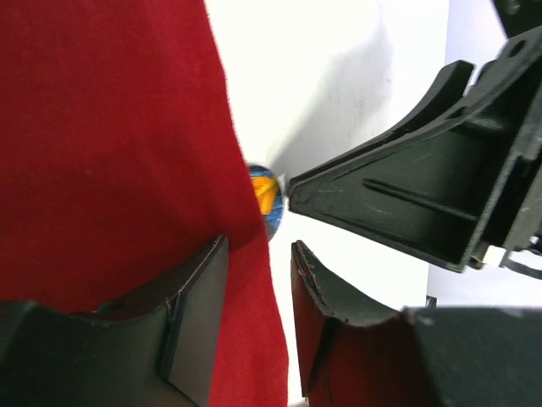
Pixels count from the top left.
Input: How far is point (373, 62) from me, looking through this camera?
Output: Approximately 24.8 cm
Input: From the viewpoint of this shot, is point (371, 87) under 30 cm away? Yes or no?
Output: Yes
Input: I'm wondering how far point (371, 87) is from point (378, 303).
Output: Approximately 21.7 cm
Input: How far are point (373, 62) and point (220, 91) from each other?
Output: Approximately 16.4 cm
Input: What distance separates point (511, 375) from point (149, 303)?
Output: Approximately 6.7 cm
